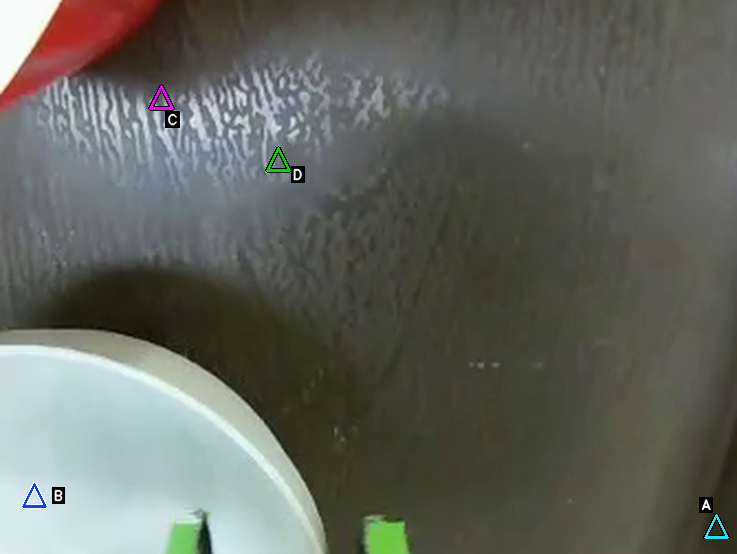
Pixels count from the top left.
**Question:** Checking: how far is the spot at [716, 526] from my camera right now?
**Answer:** Around 20.3 centimeters.

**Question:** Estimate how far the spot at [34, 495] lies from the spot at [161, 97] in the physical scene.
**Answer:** Around 9.5 centimeters.

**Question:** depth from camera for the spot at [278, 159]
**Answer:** Around 17.5 centimeters.

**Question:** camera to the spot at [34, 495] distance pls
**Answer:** Around 16.5 centimeters.

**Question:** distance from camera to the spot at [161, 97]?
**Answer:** Around 17.0 centimeters.

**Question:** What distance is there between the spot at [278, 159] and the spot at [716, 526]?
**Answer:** Around 15.4 centimeters.

